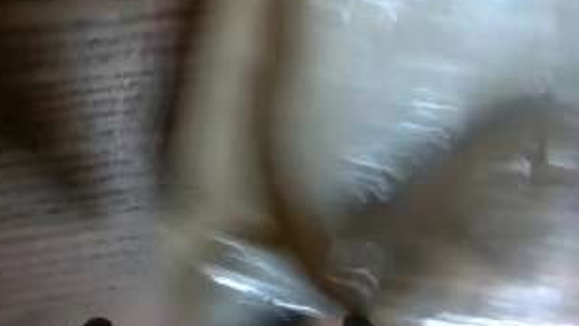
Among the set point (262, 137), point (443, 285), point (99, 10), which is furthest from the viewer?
point (443, 285)

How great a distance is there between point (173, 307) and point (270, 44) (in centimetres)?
6.2

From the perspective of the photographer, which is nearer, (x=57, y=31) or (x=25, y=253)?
(x=57, y=31)

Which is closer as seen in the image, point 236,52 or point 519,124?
point 236,52

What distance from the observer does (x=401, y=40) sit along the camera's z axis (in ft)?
0.305

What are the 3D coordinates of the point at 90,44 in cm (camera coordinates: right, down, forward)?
(-2.7, -1.6, 8.1)

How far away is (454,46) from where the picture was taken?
0.096m

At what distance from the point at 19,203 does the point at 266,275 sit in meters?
0.050

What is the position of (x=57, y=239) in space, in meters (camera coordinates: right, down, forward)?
(-0.040, 0.013, 0.104)

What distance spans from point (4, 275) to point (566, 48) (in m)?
0.102

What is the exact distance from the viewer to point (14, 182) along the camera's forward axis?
0.307 feet

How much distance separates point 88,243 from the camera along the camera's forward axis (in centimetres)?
10.6

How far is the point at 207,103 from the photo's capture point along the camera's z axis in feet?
0.305

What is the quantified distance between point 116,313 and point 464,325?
7.9 centimetres

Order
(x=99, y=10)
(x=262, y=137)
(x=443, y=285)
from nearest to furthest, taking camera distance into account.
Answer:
1. (x=99, y=10)
2. (x=262, y=137)
3. (x=443, y=285)

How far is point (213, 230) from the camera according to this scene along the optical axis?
4.38 inches

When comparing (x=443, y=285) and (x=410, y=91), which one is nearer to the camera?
(x=410, y=91)

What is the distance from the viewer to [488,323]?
0.151 m

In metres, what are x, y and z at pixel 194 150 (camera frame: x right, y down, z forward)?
(-0.015, -0.002, 0.098)

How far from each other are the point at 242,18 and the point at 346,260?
5.9 cm

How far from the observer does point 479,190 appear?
4.70 inches

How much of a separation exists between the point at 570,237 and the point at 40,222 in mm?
105

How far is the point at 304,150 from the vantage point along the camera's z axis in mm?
103
